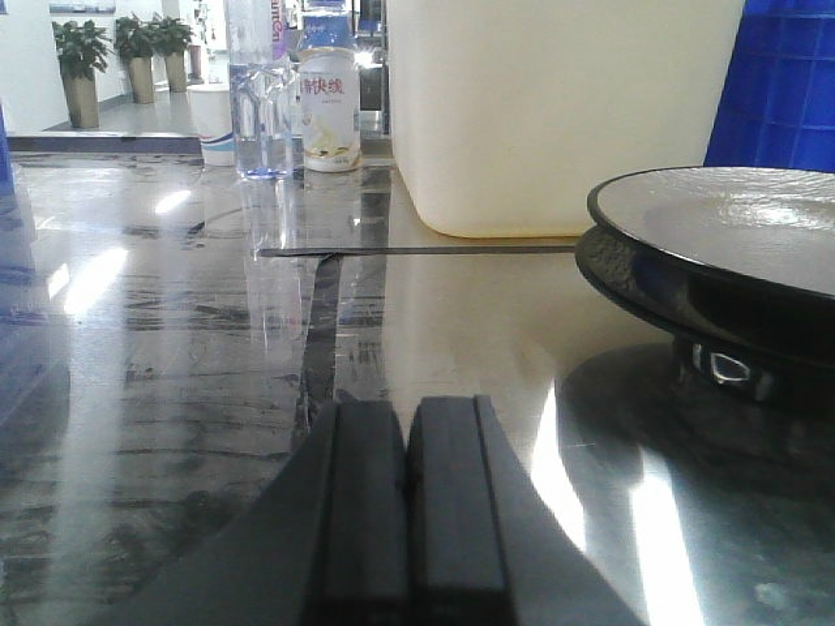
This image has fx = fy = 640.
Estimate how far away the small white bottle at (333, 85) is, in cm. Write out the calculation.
True size ~ 6.1 cm
Edges: (299, 86), (358, 85)
Size in pixels = sqrt((358 - 299)**2 + (86 - 85)**2) = 59 px
Distance = focal length * true size / size in pixels = 640 * 6.1 / 59 = 66.2 cm
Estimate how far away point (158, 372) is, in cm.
30.5
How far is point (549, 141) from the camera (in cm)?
45.7
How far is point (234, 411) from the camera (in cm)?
27.5
